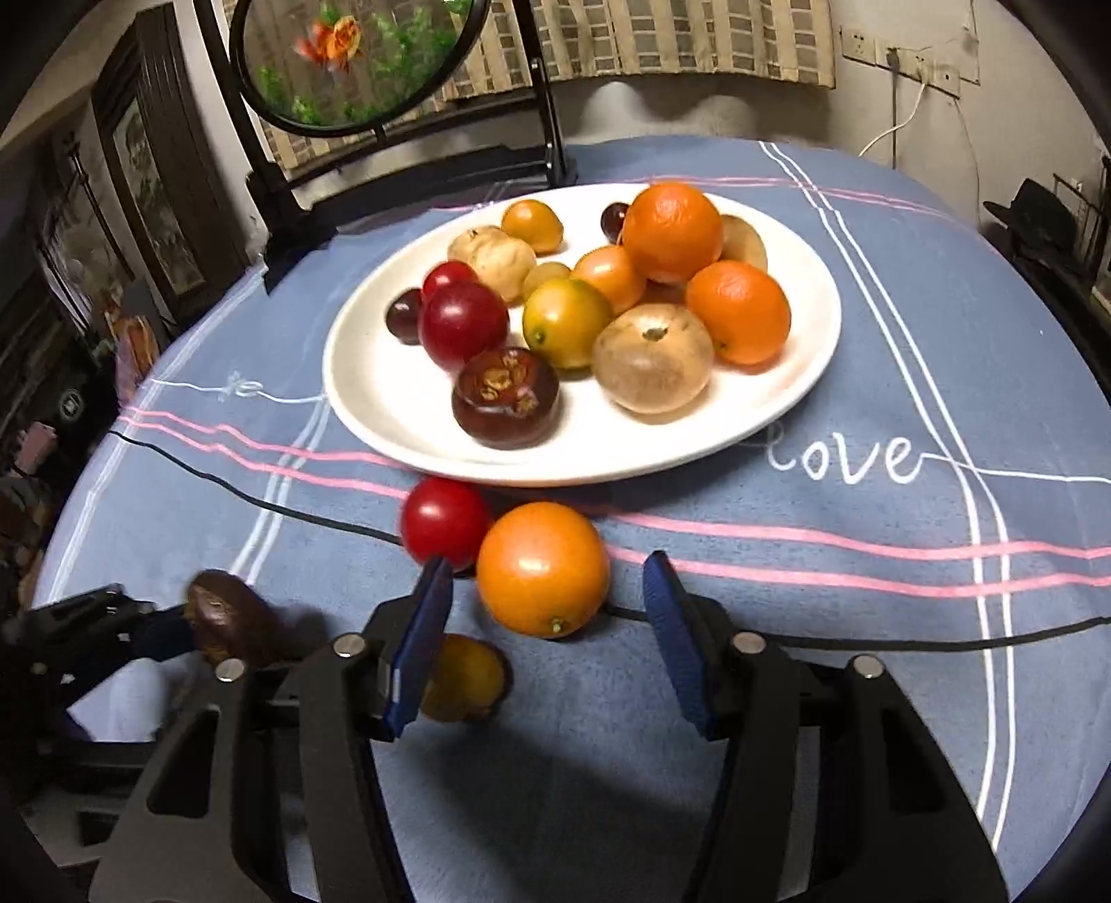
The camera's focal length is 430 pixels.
The orange at (541, 572) is the target; the vertical direction the white plate at (383, 387) needs to travel in the image is down.
The position of the red tomato at (453, 271), relative to the white plate at (383, 387) in the camera's left/right, up/down and forward/back directions, is 0.032 meters to the right, 0.057 meters up and 0.001 meters back.
Judged by distance to the camera, the red tomato at (453, 271) versus the orange at (541, 572) is farther.
